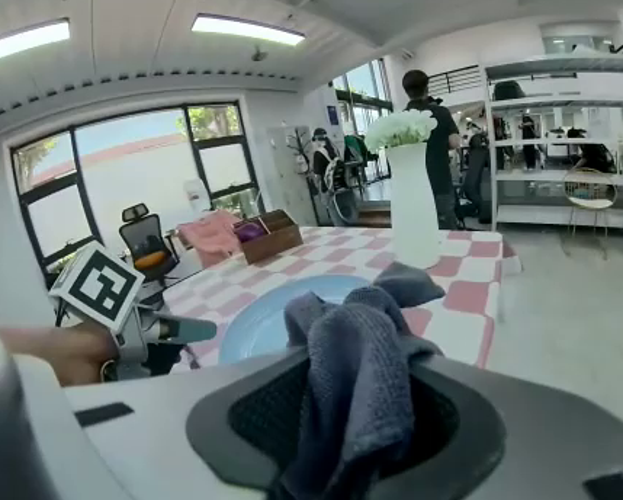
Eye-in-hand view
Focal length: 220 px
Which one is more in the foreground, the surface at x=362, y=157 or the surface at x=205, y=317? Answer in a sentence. That would be the surface at x=205, y=317.
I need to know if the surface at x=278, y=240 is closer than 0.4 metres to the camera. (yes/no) No
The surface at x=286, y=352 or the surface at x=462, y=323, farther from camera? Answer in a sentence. The surface at x=462, y=323 is more distant.
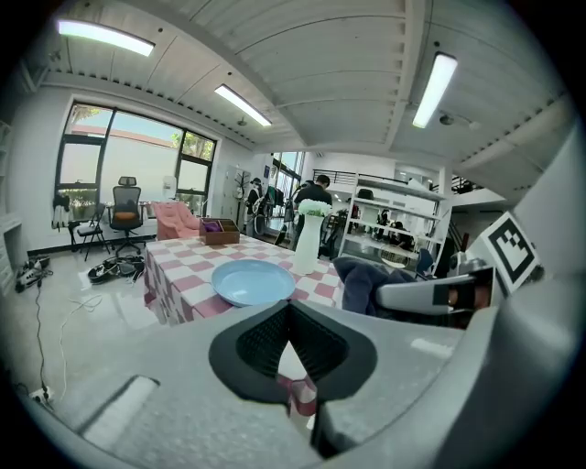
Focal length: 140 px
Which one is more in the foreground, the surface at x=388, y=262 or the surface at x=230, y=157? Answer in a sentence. That would be the surface at x=388, y=262.
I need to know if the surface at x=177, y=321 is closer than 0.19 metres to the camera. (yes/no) No
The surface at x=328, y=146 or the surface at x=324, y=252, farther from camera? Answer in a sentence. The surface at x=328, y=146 is more distant.
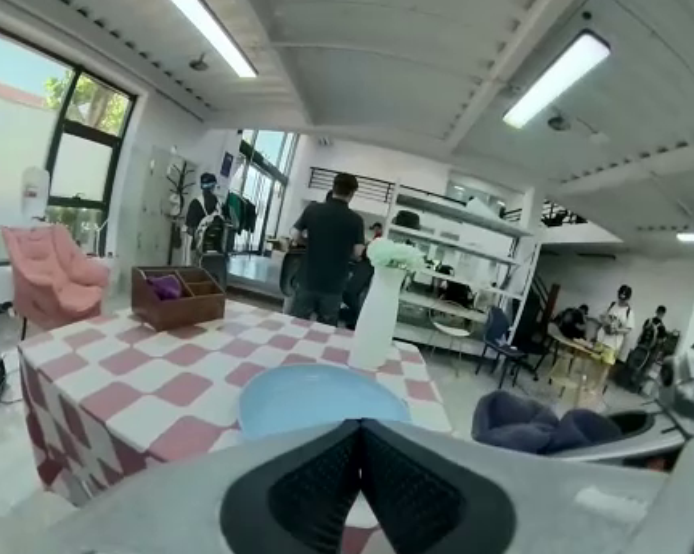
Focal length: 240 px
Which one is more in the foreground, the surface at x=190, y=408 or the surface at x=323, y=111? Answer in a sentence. That would be the surface at x=190, y=408.
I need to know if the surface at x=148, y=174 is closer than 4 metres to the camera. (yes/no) Yes
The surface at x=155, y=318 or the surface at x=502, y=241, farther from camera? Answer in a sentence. The surface at x=502, y=241 is more distant.
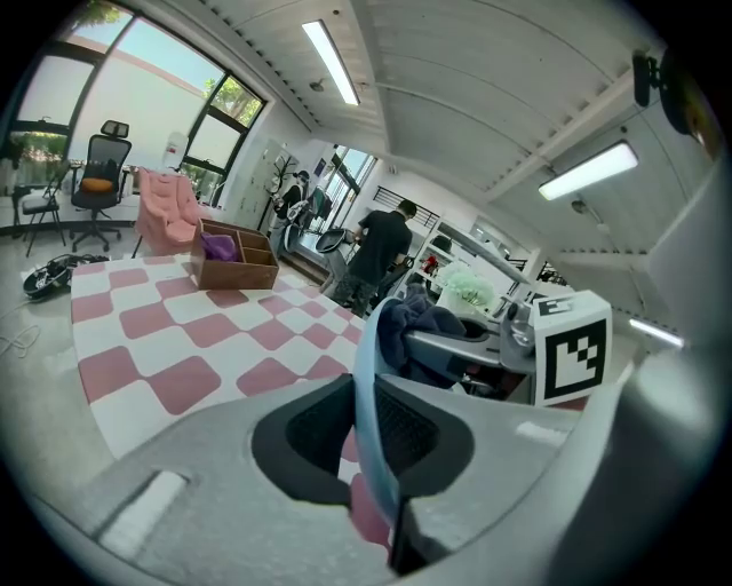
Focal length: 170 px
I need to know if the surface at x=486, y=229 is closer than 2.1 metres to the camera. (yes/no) No
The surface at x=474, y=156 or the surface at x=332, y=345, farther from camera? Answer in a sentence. The surface at x=474, y=156 is more distant.
